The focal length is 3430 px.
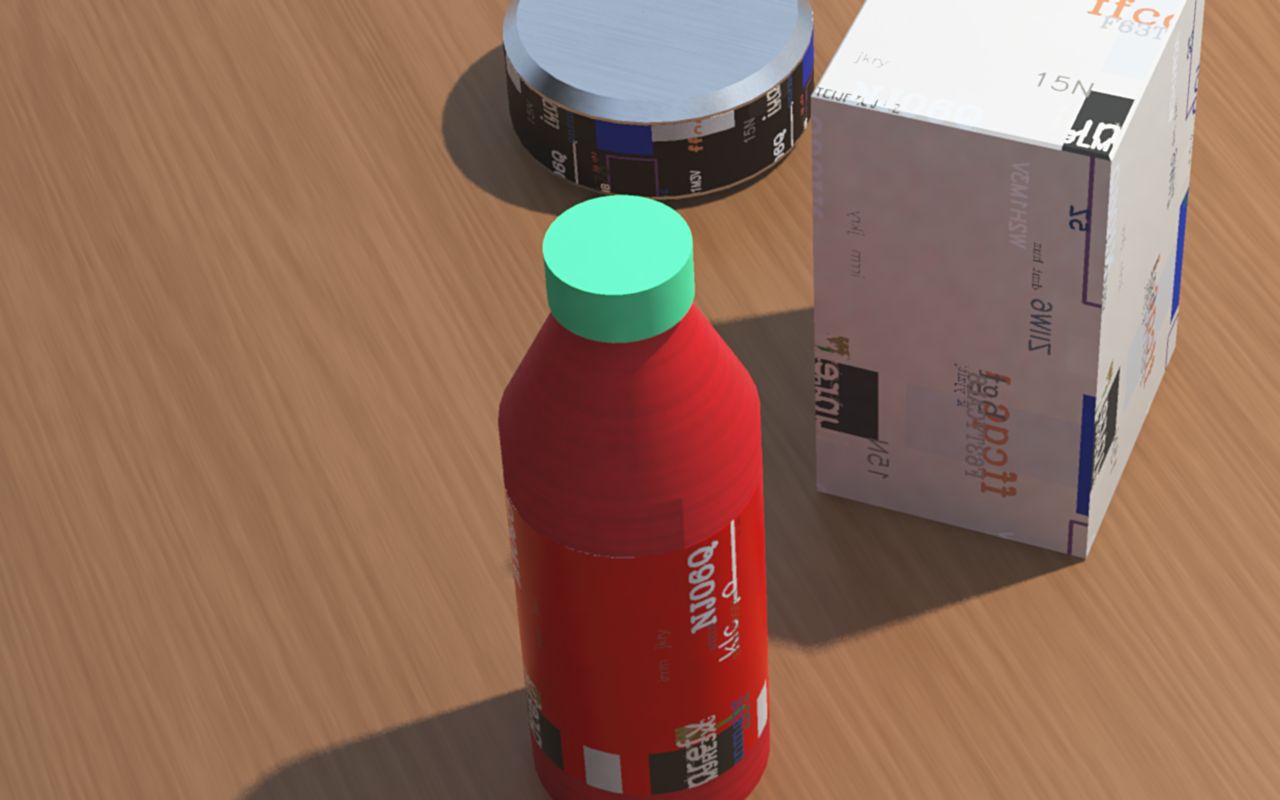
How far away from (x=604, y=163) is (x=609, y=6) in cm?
4.7

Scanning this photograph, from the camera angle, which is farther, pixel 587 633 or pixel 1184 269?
pixel 1184 269

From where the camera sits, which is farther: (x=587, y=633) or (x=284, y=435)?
(x=284, y=435)

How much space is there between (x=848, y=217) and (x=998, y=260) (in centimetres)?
3.6

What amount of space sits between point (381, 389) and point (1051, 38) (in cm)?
21.0

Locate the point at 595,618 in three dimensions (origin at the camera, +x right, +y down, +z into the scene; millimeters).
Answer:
(-9, 46, 726)

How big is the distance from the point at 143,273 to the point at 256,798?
18.8 centimetres

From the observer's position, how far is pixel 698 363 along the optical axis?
699 millimetres

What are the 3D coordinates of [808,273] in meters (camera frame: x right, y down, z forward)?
(0.045, -0.033, 0.909)

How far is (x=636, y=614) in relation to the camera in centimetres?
72.3

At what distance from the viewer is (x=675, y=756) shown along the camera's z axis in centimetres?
75.6

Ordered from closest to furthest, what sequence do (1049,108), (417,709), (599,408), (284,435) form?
(599,408) < (1049,108) < (417,709) < (284,435)

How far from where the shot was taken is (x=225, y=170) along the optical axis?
0.95 metres

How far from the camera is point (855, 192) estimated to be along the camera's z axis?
77.7 centimetres

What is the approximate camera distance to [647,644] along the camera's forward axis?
0.73 metres

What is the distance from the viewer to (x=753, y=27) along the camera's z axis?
92.9 centimetres

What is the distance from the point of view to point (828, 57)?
0.97 meters
